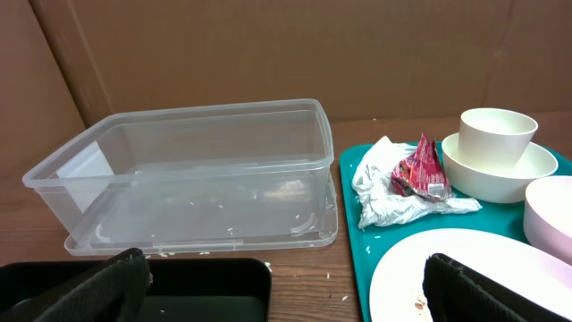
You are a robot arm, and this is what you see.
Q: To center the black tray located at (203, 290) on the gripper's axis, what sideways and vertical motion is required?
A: Go 3.1 inches left and 6.2 inches down.
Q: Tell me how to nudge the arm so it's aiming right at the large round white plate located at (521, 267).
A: About 8.3 inches right and 5.0 inches down.
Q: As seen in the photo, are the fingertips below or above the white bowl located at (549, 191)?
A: In the photo, the fingertips are below the white bowl located at (549, 191).
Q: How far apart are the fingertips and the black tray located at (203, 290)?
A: My estimate: 8.4 inches.
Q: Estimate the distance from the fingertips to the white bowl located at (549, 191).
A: Distance is 13.0 inches.
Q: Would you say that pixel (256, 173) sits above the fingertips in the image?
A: Yes.
